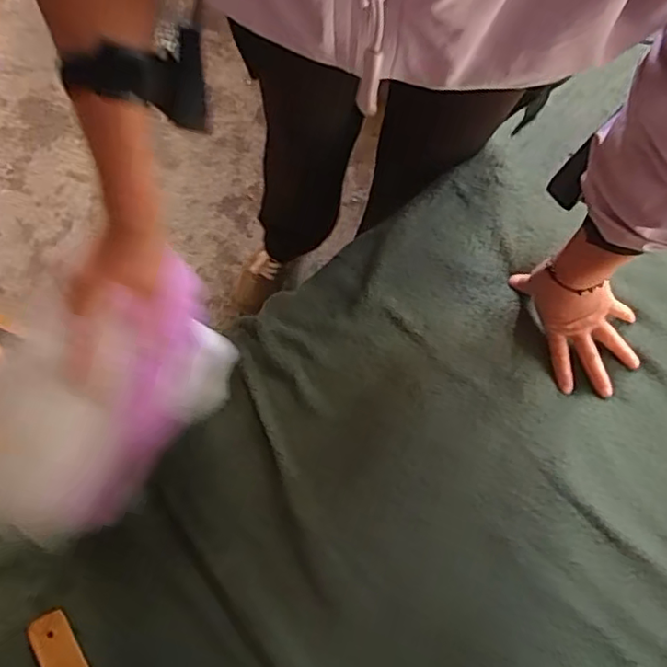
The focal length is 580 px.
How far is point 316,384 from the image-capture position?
0.59 m

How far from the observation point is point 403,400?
58.9 cm

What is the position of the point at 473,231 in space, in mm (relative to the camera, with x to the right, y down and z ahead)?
(156, -113, 648)

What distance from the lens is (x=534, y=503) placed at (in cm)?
56.8

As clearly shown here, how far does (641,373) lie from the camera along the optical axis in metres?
0.61

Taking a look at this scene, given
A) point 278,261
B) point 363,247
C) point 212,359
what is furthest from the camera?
point 278,261

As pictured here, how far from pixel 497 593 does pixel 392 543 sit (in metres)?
0.11

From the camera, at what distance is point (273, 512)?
543 millimetres

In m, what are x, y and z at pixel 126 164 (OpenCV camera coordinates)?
(-0.153, -0.125, 0.425)

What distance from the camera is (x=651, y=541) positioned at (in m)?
0.56

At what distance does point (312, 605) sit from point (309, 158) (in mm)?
547

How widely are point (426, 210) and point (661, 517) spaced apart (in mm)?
398

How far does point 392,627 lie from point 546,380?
0.950ft

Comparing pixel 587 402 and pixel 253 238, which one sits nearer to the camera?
pixel 587 402

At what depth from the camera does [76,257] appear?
3.920 ft

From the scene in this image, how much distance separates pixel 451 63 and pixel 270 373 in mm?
393

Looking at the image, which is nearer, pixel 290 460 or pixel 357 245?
pixel 290 460

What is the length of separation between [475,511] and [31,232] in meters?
1.08

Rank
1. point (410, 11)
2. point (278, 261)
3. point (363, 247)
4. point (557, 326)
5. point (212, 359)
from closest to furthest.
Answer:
point (410, 11) < point (212, 359) < point (557, 326) < point (363, 247) < point (278, 261)

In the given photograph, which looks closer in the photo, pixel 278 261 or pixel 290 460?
pixel 290 460

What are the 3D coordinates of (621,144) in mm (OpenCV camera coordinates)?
(196, -128, 399)

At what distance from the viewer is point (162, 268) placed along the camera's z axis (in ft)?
1.55

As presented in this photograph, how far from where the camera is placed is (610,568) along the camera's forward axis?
54.8 centimetres
